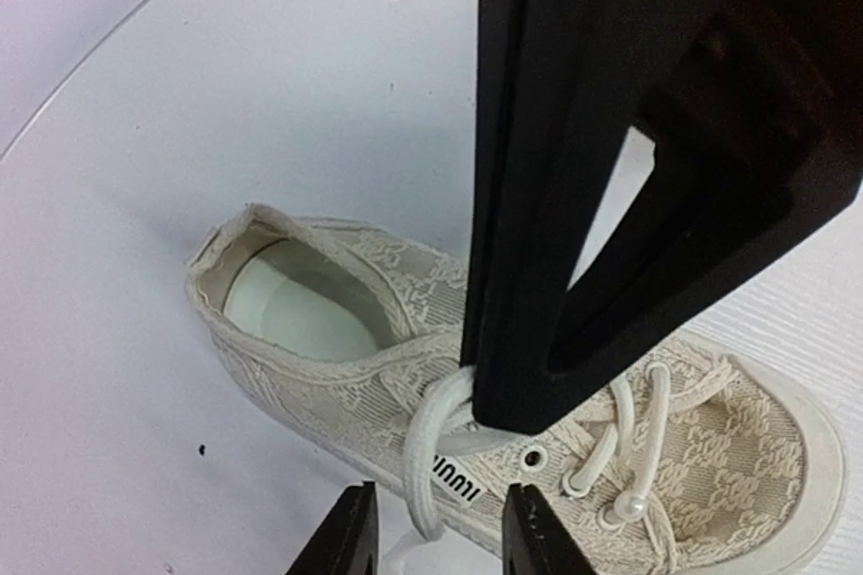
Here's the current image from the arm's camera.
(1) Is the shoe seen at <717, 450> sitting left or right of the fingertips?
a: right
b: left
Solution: a
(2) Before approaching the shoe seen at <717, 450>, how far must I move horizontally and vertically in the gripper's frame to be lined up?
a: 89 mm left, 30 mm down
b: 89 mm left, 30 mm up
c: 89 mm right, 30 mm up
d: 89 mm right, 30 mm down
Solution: d
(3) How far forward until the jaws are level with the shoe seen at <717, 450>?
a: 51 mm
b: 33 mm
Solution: b
